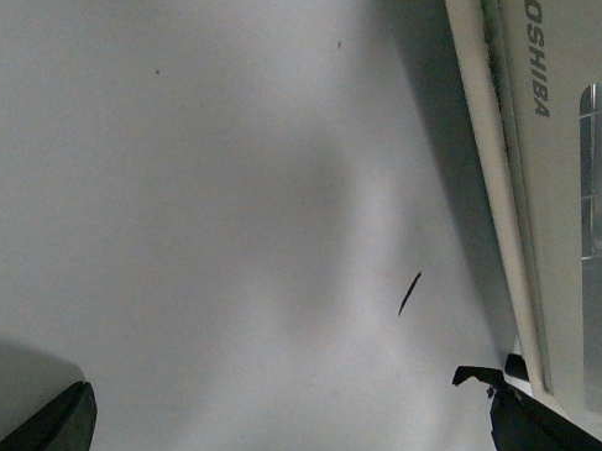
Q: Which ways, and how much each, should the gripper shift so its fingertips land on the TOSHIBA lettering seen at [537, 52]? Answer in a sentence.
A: Your fingertips get to the TOSHIBA lettering seen at [537, 52] if you move the hand 6.8 cm to the right, 5.8 cm up and 6.0 cm forward.
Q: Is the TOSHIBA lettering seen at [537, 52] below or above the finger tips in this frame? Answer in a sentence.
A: In the frame, the TOSHIBA lettering seen at [537, 52] is above the finger tips.
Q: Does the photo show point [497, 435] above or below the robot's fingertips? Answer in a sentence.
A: Point [497, 435] appears below the robot's fingertips in the photo.
